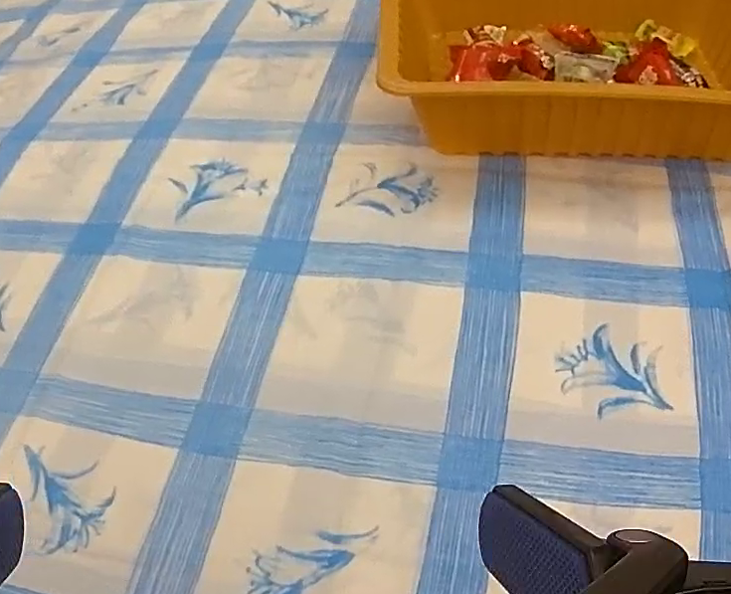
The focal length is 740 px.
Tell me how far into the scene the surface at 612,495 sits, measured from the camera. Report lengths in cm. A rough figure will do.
30 cm

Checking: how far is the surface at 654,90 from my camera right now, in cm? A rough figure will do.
39 cm

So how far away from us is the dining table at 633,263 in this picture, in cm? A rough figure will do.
39 cm

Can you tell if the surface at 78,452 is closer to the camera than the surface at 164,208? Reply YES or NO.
YES

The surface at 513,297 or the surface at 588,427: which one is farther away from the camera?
the surface at 513,297

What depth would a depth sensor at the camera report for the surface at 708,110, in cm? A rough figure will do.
40 cm

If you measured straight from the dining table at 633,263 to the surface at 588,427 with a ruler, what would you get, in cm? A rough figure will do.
11 cm

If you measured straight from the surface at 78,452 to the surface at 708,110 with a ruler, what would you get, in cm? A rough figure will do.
40 cm

